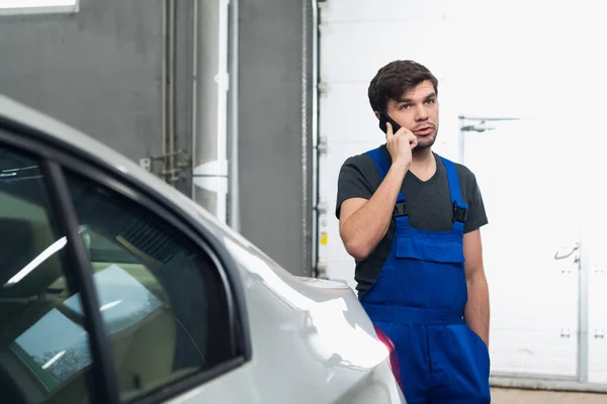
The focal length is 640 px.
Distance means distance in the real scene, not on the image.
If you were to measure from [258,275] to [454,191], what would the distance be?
3.73 ft

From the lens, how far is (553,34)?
16.5ft

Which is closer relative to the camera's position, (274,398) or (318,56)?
(274,398)

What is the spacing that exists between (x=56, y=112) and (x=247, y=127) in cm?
172

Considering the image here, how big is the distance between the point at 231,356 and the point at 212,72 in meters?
4.20

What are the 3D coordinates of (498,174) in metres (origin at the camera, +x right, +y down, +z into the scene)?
(1.54, -0.22, 5.09)

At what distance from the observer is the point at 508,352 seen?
16.5 ft

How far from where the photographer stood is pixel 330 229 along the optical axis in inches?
204

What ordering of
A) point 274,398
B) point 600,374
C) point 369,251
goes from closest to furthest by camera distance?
point 274,398, point 369,251, point 600,374

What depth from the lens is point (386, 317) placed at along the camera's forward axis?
198 cm

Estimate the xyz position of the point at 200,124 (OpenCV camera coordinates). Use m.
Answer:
(-0.80, -0.60, 5.04)

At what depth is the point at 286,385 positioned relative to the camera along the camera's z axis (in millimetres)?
1071

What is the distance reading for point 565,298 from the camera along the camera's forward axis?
4.99 m

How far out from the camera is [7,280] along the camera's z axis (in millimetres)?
852

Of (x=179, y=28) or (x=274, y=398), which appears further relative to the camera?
(x=179, y=28)

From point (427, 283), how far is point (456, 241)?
18cm

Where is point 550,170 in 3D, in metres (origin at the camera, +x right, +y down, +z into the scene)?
(1.93, -0.25, 5.02)

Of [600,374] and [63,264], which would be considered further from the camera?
[600,374]

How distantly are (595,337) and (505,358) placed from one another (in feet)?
2.26

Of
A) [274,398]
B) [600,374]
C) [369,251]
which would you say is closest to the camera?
[274,398]

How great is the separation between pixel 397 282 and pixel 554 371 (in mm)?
3575

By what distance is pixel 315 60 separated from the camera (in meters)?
5.21

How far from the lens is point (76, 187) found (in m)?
0.90
